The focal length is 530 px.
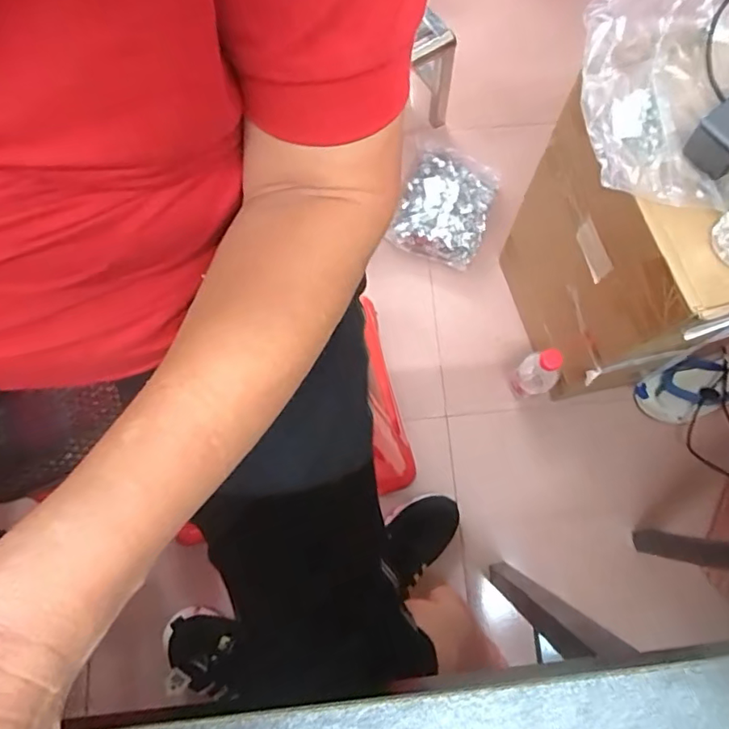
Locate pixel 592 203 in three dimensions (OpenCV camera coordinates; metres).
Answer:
(0.269, -0.189, 0.584)

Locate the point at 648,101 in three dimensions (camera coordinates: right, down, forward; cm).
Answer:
(30.3, -27.9, 52.0)

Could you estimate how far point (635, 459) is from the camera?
88.7cm

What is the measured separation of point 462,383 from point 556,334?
0.210 m

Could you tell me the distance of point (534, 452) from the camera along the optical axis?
3.155 ft

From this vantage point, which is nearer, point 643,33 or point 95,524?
point 95,524

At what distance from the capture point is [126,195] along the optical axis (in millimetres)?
235

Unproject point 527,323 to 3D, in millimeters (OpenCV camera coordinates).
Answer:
(300, -74, 920)

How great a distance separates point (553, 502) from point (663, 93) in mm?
669

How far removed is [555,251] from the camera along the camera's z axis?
705 millimetres

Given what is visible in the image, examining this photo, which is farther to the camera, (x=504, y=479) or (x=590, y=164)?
(x=504, y=479)

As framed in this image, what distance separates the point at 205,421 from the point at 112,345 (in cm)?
13.7

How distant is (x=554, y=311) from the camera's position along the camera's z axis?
0.776 metres

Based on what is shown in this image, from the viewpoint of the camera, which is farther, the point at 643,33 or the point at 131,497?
the point at 643,33

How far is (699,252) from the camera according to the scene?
0.488 m

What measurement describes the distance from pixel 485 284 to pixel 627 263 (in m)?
0.442

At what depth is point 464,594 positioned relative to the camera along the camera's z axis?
83.8 cm

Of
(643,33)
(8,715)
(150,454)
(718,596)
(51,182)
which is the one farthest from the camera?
(718,596)

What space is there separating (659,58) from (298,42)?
529 mm

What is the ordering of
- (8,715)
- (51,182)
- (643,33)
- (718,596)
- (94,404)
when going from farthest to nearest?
(718,596) → (643,33) → (94,404) → (51,182) → (8,715)

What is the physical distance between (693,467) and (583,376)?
0.914 feet

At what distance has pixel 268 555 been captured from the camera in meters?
0.373

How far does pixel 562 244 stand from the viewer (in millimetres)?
682
